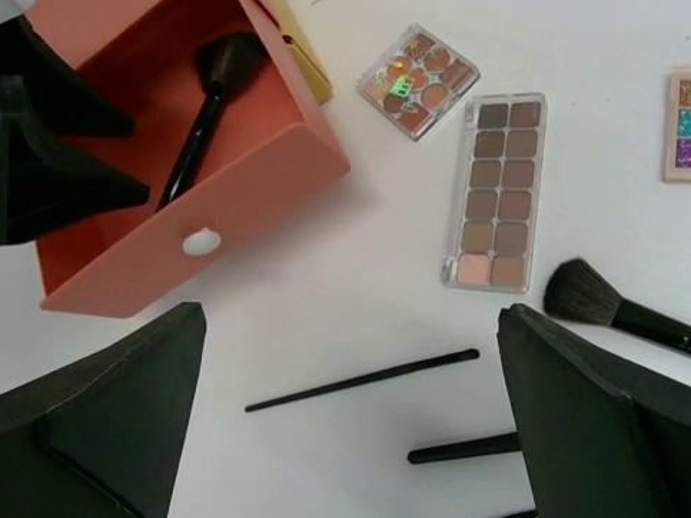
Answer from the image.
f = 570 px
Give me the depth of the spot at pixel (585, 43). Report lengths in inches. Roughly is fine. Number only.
14
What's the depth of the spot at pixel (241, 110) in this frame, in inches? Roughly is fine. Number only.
14
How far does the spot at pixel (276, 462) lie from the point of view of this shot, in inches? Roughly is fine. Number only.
15
